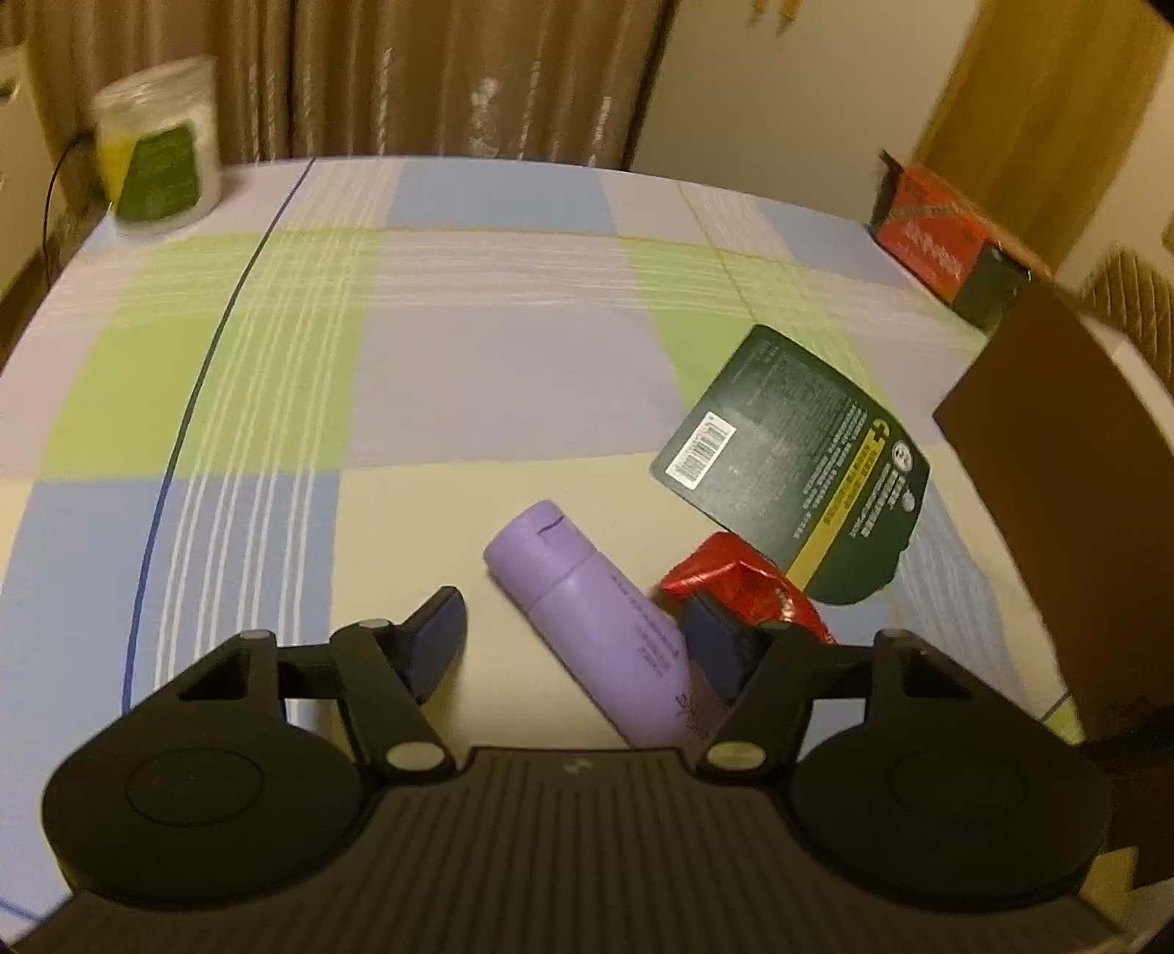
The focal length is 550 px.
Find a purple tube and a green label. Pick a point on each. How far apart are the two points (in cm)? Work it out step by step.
Purple tube: at (617, 643), depth ≈ 15.2 cm
Green label: at (161, 187), depth ≈ 22.4 cm
Gap across the image ≈ 34.2 cm
Depth gap = 22.4 - 15.2 = 7.2 cm
Straight-line distance = √(gap across the image² + depth gap²) = √(34.2² + 7.2²) = 34.9 cm
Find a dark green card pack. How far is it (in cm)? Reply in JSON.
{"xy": [784, 452], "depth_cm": 21.7}
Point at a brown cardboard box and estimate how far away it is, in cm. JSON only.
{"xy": [1037, 448], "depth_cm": 22.0}
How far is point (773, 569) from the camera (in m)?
0.166
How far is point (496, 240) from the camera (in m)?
0.300
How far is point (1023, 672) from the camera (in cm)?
19.2
